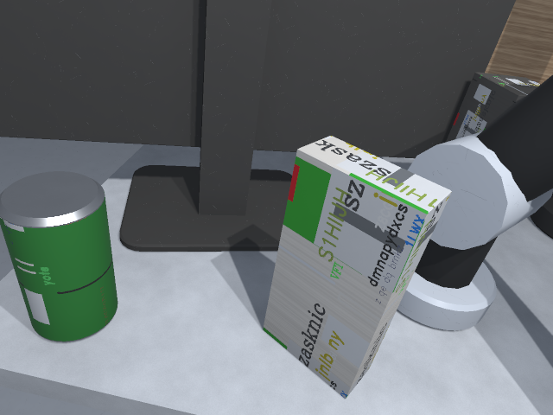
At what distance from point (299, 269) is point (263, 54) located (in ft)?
0.672

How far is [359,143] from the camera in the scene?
47.0 centimetres

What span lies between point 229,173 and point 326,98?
0.133 meters

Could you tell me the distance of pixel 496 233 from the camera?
11.92 inches

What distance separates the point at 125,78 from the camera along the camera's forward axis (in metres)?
0.382

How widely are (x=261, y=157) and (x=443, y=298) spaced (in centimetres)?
35.1

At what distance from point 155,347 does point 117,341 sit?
0.031 meters

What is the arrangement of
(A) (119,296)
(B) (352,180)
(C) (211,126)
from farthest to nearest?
(C) (211,126)
(A) (119,296)
(B) (352,180)

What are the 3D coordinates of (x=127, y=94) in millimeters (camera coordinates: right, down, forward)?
(-148, -112, 392)

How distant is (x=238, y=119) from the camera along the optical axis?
0.398 m

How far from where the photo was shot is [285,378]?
0.314 meters

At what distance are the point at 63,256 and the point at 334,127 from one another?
308 mm

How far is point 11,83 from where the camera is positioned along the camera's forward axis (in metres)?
0.368

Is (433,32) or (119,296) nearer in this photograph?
(119,296)

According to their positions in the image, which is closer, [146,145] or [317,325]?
[317,325]

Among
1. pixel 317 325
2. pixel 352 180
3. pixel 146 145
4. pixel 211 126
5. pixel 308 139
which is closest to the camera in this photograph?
pixel 352 180

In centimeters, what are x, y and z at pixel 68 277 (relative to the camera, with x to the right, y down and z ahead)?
(-14.5, 4.9, 27.4)

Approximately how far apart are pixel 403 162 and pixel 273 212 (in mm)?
310

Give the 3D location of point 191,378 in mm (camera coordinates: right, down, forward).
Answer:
(-65, 131, 303)

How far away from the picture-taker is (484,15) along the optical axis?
40.6cm

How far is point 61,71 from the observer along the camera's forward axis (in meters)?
0.369

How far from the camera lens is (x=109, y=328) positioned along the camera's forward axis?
329 mm
